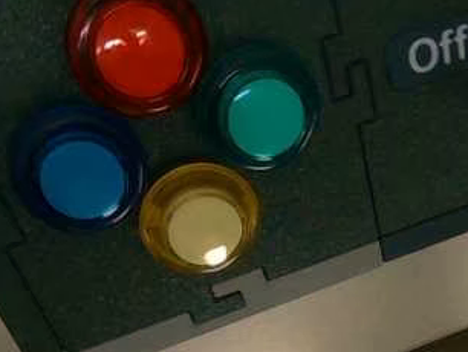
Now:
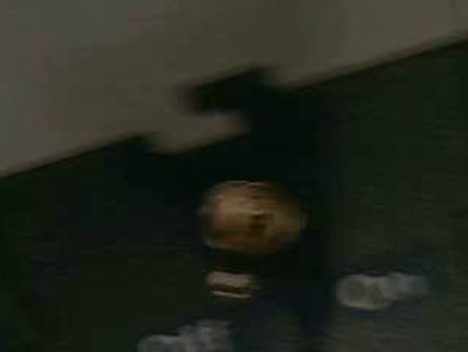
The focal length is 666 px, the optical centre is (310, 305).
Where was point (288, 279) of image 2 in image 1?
out of view
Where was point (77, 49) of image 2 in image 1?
out of view
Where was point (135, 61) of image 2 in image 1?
out of view
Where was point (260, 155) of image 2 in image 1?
out of view
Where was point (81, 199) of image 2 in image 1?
out of view
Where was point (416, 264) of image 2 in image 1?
out of view
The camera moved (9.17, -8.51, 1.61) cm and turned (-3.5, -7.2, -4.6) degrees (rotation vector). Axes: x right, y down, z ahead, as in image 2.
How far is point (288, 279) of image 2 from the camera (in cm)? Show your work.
In image 1: out of view, so can't triangulate
Depth ≈ 14.8 cm
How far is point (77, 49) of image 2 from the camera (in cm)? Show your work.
In image 1: out of view, so can't triangulate
Depth ≈ 11.5 cm
